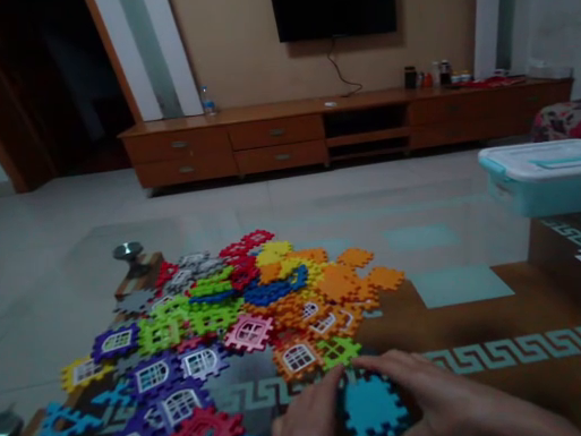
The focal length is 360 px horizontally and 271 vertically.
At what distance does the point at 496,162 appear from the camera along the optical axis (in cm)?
65.9

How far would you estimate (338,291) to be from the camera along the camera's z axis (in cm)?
54.7

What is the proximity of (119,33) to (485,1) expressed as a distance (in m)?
2.273

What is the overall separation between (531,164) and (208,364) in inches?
25.75

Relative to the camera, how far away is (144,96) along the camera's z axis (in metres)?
1.995

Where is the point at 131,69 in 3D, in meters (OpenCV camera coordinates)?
(-0.897, -1.094, 1.882)

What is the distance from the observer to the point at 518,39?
2.056 meters

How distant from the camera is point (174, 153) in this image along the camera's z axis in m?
1.890

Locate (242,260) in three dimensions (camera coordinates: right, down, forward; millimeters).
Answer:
(-79, 89, 656)

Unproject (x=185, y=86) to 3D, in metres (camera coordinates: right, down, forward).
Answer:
(-0.637, -1.031, 2.021)

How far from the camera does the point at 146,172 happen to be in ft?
6.447

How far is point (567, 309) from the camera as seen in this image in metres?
0.831

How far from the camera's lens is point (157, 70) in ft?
6.331

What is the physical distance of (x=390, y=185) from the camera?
1961 millimetres

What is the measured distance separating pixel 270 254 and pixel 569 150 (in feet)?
2.111
